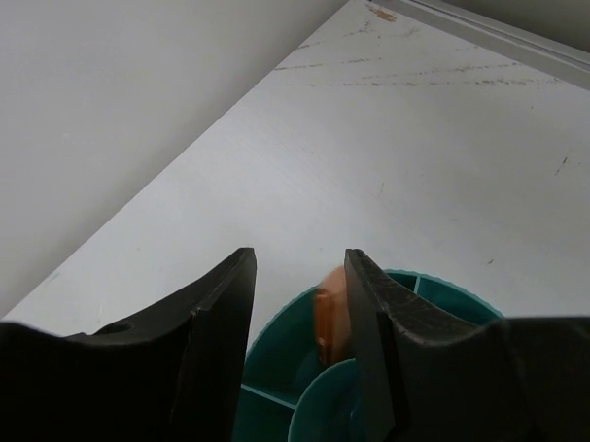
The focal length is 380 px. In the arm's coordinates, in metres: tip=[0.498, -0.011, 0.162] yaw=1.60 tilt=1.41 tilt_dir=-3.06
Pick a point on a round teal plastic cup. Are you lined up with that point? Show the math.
Round teal plastic cup: pixel (325, 413)
Going straight down, the gripper lands at: (326, 287)
Gap right in the picture ≈ -0.005 m
Gap up in the picture ≈ -0.055 m
Picture right, in the arm's axes = (cos(yaw), sin(yaw)) = (cos(1.60), sin(1.60)) = (-0.029, 1.000)
Picture up, in the arm's axes = (-sin(yaw), cos(yaw)) = (-1.000, -0.029)
Move = gap right × picture right + gap up × picture up = -0.005 × (-0.029, 1.000) + (-0.055) × (-1.000, -0.029) = (0.055, -0.003) m
Goal = tip + move = (0.498, -0.011) + (0.055, -0.003) = (0.553, -0.014) m
Distance to move = √(0.055² + (-0.003)²) = 0.055 m
Lined up (within 0.02 m)? 0.055 ≥ 0.02, so no
